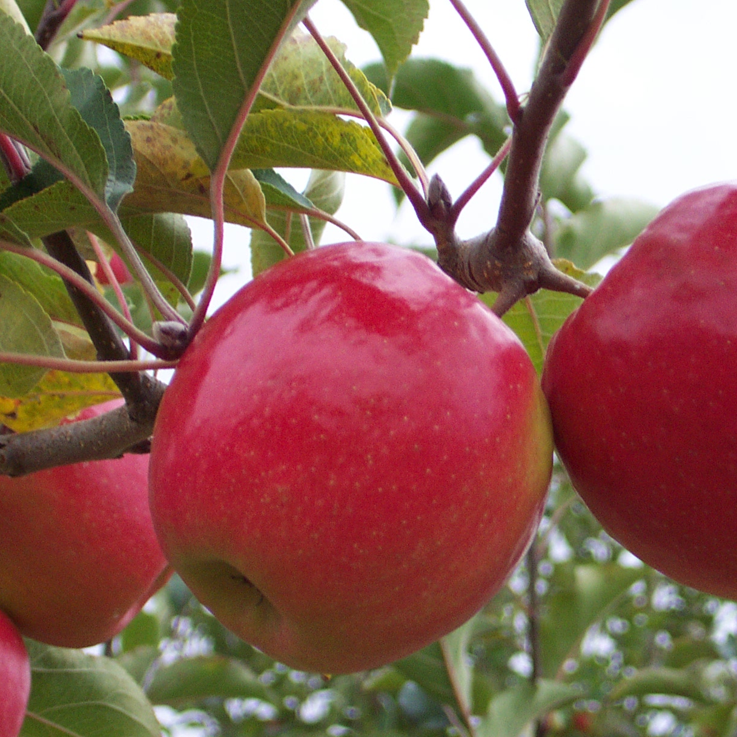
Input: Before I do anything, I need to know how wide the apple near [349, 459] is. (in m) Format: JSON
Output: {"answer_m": 0.070}
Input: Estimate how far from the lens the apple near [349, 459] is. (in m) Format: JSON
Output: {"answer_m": 0.221}
